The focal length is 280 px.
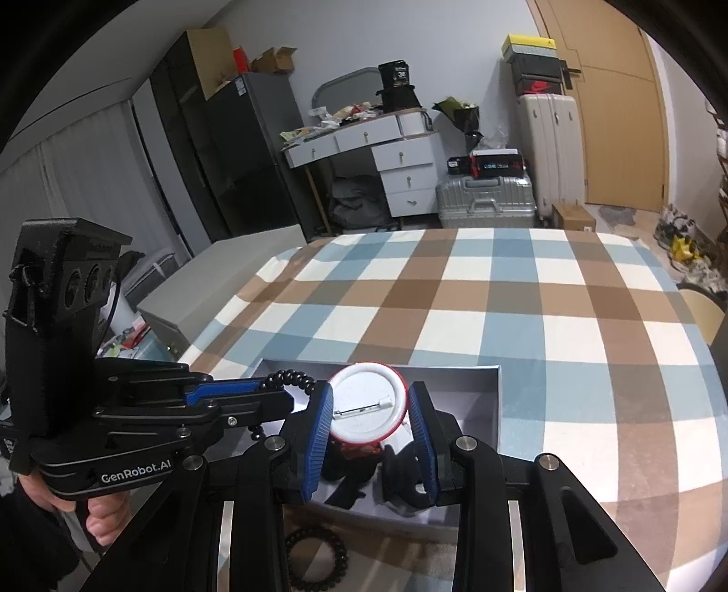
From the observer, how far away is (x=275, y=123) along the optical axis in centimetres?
153.8

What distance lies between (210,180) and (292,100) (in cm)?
98.3

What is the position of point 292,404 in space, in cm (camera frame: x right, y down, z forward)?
(-4.4, 4.9, 14.8)

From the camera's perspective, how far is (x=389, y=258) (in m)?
0.44

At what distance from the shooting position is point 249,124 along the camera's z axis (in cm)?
144.8

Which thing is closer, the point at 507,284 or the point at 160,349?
the point at 507,284

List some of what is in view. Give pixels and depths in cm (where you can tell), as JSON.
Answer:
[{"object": "black bead bracelet", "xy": [316, 555]}, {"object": "grey bench", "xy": [218, 278], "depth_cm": 48.5}, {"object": "badge", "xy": [364, 410], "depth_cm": 12.0}, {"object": "box", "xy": [455, 366]}, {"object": "checked bed cover", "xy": [500, 296], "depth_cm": 29.5}, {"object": "coil band", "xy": [295, 379]}]

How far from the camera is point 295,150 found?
1.53m

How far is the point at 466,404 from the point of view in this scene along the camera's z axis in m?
0.18

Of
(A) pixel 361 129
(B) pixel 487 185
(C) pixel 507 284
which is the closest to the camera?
(C) pixel 507 284

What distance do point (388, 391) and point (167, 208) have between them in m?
3.39

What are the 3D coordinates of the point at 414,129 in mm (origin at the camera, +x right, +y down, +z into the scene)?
(229, -1009, 1257)

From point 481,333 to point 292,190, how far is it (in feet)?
6.16

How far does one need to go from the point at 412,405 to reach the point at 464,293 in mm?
238

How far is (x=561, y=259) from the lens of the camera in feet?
1.04

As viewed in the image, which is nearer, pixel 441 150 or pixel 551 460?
pixel 551 460

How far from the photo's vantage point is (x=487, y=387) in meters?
0.16

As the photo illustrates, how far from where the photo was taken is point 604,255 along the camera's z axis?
0.29m
